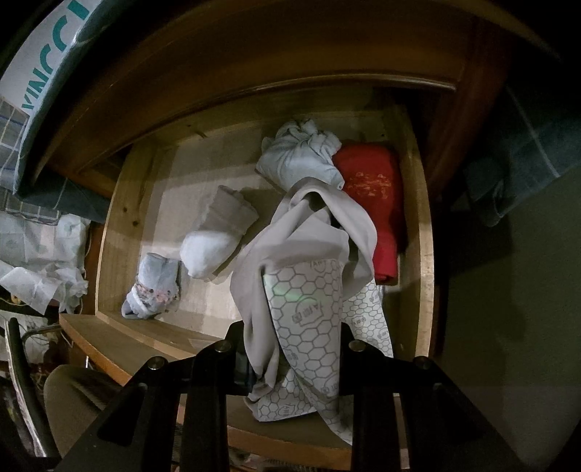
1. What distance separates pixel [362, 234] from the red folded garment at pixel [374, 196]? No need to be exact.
8 cm
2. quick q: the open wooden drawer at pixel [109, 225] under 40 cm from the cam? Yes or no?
Yes
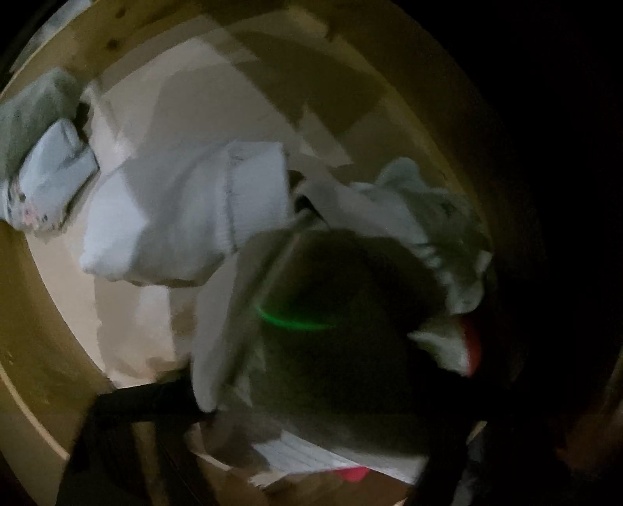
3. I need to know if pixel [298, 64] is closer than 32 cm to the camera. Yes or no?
Yes
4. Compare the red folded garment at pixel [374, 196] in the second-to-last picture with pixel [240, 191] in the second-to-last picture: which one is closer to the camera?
The red folded garment at pixel [374, 196] in the second-to-last picture
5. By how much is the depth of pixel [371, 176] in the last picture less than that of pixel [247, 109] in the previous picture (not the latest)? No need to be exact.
10 cm
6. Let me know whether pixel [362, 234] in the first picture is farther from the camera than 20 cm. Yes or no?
No
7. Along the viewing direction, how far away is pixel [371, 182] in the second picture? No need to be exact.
15 cm
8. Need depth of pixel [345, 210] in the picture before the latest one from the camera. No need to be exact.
10 cm
